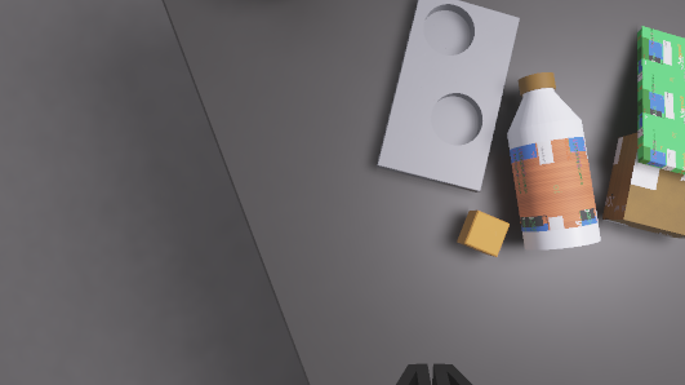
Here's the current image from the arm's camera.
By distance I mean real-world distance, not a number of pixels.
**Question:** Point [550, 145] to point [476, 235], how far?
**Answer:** 9 cm

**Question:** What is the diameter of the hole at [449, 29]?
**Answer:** 5 cm

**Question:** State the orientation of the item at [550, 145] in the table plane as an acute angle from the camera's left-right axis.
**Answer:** 82 degrees

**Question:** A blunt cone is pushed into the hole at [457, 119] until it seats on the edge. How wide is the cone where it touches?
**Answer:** 5 cm

